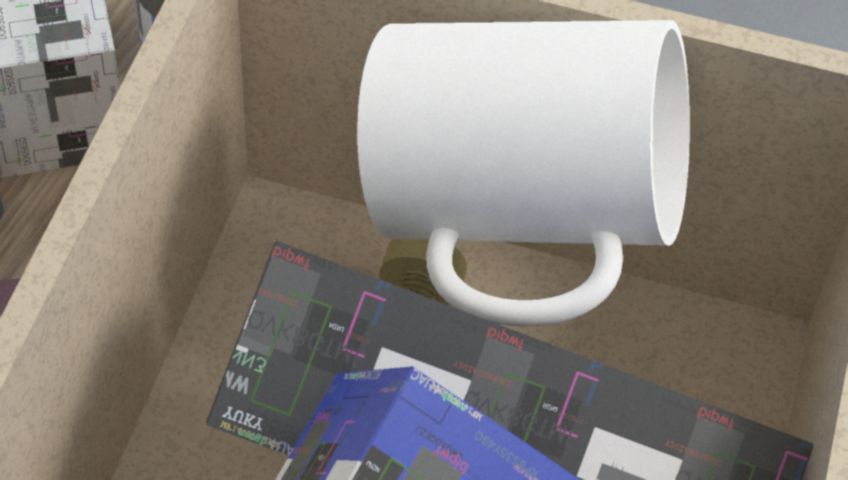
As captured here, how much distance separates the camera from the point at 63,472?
729 mm

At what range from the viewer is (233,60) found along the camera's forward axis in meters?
0.82

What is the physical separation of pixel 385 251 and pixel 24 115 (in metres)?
0.18

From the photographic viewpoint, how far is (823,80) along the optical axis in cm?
73.9

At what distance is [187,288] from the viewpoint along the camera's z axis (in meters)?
0.84

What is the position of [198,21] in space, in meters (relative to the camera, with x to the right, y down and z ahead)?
(-0.091, -0.088, 0.751)

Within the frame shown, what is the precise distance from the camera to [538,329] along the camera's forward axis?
0.86 metres

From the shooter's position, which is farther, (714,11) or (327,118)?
(714,11)

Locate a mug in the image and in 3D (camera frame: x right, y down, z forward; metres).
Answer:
(526, 145), at (0.038, -0.035, 0.688)

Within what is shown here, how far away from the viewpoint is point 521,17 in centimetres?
76.0

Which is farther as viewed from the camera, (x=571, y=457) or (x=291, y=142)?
(x=291, y=142)

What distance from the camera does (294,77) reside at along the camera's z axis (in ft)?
2.73

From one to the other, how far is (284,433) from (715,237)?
0.26 meters

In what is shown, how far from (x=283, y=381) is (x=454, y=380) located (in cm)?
6.2

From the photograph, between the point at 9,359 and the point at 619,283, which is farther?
the point at 619,283

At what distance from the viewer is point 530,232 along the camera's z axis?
714 mm

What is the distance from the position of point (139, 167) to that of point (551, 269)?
0.764 feet

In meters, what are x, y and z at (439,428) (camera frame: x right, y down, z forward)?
(0.005, 0.059, 0.581)
